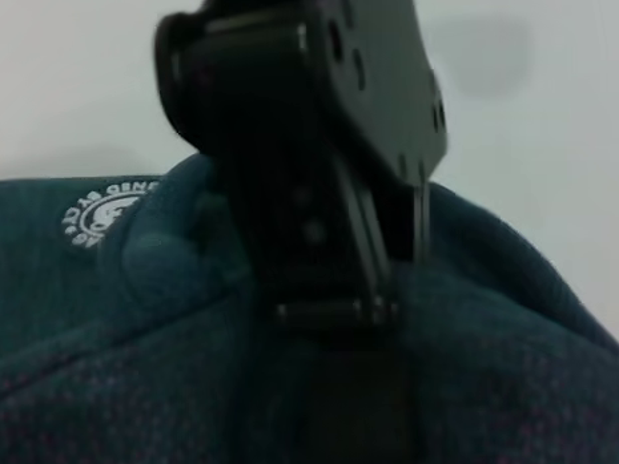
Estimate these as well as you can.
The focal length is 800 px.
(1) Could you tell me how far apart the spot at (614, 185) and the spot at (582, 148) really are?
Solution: Around 3 cm, point to point.
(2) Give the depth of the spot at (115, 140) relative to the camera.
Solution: It's roughly 38 cm from the lens.
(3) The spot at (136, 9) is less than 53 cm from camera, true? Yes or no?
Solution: Yes
